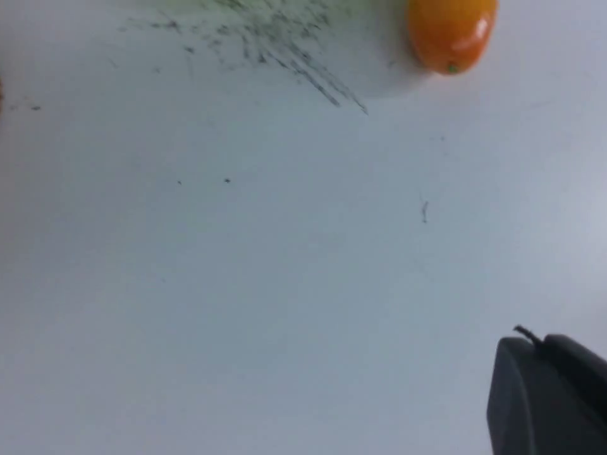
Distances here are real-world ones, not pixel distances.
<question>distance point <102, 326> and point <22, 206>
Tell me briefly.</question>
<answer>About 8.4cm apart.</answer>
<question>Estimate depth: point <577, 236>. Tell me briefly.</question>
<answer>Around 43.7cm.</answer>
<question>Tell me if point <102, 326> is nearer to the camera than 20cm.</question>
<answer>No.</answer>
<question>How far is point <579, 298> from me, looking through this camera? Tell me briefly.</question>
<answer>Close to 41.7cm.</answer>
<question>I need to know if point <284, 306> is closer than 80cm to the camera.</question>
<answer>Yes.</answer>
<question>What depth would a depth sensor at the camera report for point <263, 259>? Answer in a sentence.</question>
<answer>I'd estimate 36.5cm.</answer>
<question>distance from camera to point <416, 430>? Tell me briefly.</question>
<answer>35.2cm or so.</answer>
